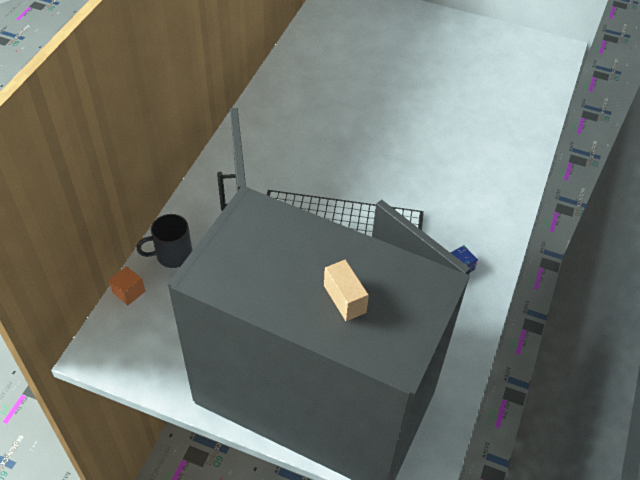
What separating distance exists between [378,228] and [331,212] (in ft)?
1.438

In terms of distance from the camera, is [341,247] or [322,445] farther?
[322,445]

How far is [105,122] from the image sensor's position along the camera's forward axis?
1.548 metres

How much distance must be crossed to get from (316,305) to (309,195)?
0.658 metres

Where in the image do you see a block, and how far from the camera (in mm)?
[127, 285], 1603 mm

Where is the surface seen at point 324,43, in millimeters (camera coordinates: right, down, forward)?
(12, -536, 2170)

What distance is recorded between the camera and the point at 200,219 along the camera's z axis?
177.6 cm

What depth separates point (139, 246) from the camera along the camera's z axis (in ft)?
5.404

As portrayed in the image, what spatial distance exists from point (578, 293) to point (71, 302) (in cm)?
127.5

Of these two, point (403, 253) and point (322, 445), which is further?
point (322, 445)

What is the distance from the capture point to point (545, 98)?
6.747ft

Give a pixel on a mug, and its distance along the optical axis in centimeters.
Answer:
(168, 233), 171.4 centimeters

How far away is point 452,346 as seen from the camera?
1.592 meters

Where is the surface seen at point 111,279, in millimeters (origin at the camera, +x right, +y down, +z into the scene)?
(-422, 80, 1611)

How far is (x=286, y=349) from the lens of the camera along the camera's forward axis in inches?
46.02

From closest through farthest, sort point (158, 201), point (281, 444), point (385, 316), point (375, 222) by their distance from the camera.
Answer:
point (385, 316) → point (375, 222) → point (281, 444) → point (158, 201)

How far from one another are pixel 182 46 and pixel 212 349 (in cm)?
77.9

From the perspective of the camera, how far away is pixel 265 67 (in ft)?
6.894

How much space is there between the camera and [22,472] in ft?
7.738
